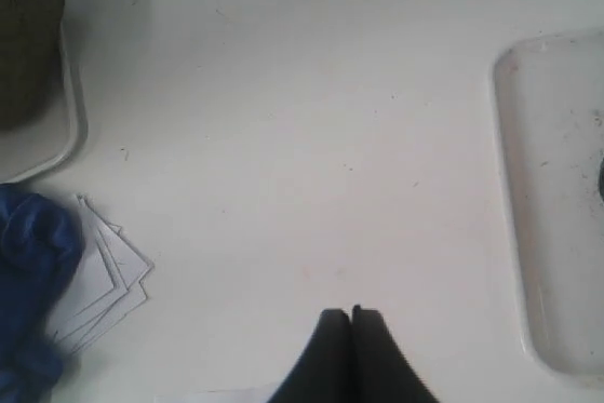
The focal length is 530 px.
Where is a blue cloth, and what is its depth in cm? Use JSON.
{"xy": [39, 234], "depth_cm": 44.8}
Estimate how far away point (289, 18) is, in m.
0.504
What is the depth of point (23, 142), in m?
0.519
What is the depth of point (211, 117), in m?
0.481
